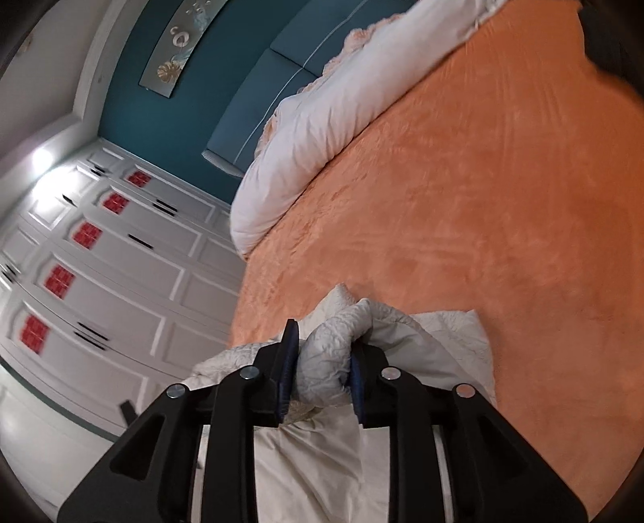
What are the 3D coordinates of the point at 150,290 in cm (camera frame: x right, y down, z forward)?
(-106.0, 16.8, 125.7)

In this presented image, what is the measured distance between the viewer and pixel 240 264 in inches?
73.73

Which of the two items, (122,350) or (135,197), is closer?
(122,350)

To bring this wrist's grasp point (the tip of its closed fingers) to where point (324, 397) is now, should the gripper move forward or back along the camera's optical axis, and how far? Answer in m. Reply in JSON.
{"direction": "back", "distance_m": 0.041}

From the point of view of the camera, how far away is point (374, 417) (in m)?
0.064

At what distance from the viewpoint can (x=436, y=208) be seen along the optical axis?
30.9cm

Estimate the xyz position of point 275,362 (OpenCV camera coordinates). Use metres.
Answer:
(-0.018, 0.037, 0.087)

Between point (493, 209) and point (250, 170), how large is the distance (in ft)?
3.059

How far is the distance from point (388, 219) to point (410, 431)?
37.1cm

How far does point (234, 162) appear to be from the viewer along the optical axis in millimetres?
1634

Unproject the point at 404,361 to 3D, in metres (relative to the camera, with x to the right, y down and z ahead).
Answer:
(0.040, 0.048, 0.111)

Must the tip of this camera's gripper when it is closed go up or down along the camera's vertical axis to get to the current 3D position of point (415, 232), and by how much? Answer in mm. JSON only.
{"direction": "up", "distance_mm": 79}

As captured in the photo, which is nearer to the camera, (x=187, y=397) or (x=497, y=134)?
(x=187, y=397)

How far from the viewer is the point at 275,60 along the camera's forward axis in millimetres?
1153

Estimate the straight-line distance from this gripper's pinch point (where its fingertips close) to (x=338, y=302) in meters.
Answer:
0.208

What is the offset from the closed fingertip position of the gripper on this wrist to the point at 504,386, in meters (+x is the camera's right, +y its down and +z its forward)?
(0.149, 0.066, 0.017)

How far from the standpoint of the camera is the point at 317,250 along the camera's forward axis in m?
0.569

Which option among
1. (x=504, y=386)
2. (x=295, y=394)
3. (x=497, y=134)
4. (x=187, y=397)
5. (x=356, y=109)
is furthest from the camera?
(x=356, y=109)

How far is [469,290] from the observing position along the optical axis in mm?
221

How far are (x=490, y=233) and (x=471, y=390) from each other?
0.716 ft

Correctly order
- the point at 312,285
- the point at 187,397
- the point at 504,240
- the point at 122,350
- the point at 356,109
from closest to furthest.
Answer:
1. the point at 187,397
2. the point at 504,240
3. the point at 312,285
4. the point at 356,109
5. the point at 122,350

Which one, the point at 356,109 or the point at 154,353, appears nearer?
the point at 356,109

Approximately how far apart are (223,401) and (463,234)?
28.3 cm

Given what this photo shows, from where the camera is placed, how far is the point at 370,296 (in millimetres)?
348

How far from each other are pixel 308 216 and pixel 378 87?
44.1 cm

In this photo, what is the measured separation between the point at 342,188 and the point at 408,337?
545mm

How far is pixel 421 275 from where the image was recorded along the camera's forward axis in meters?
0.287
